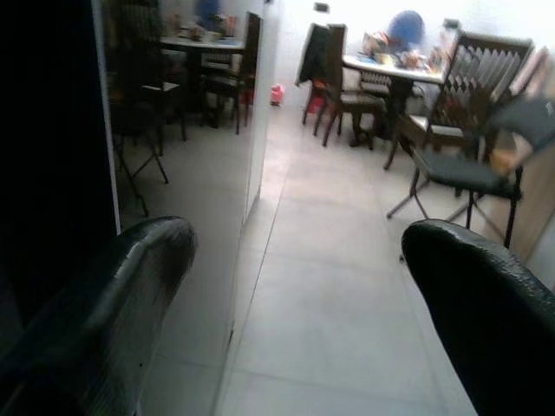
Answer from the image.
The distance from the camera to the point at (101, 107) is 0.156 metres.
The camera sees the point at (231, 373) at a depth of 0.954 metres.
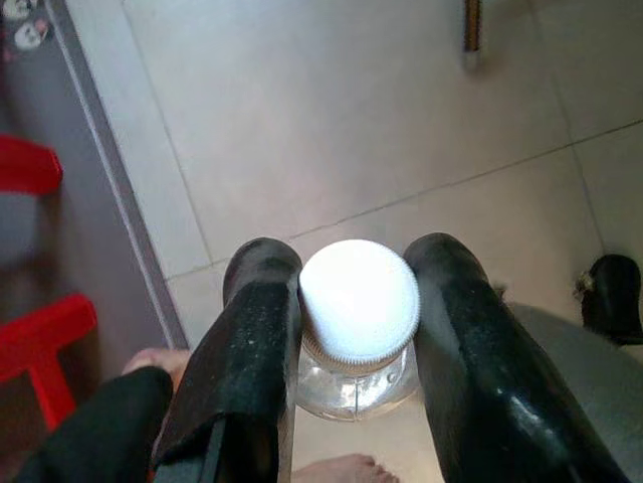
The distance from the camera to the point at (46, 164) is 0.665 metres.
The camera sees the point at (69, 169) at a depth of 0.699 metres.
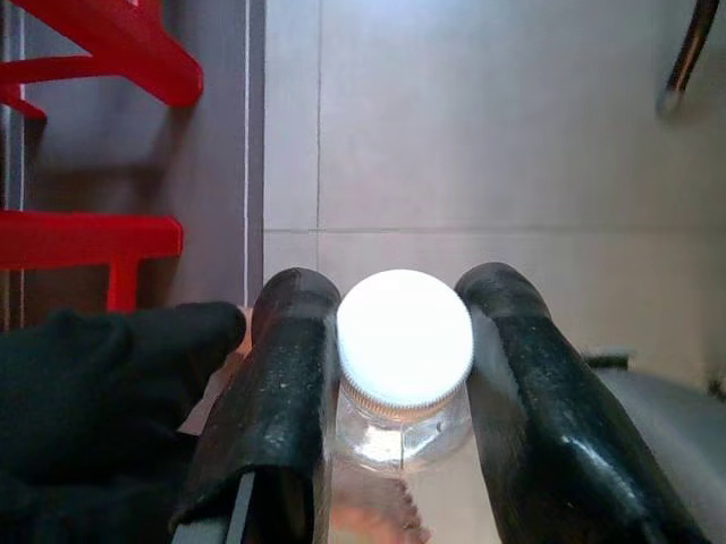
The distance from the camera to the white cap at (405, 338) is 0.083 metres.
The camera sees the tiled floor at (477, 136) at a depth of 0.677 metres.
